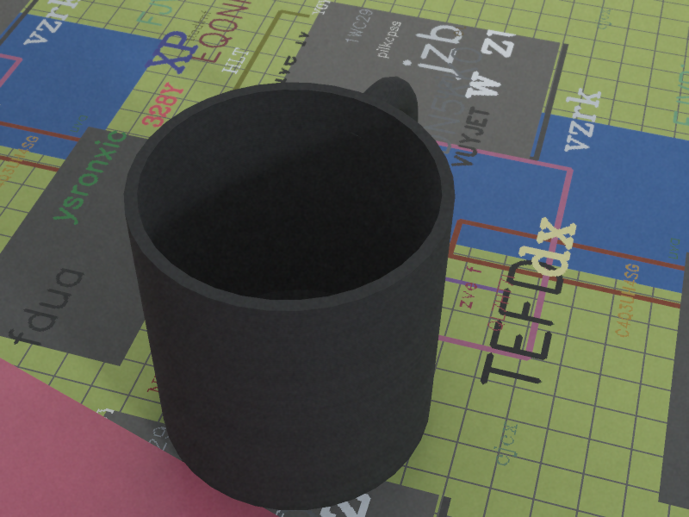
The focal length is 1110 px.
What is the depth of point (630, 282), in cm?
34.4
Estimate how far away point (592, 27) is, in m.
0.43
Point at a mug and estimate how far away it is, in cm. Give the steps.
Pixel: (293, 233)
Edge pixels: (268, 83), (346, 501)
Apparent size = √((346 - 268)² + (501 - 83)²) = 425 px
Actual size ≈ 10.9 cm
Depth = focal length × actual size / apparent size = 1110 × 10.9 / 425 = 28.5 cm
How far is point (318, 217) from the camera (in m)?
0.31
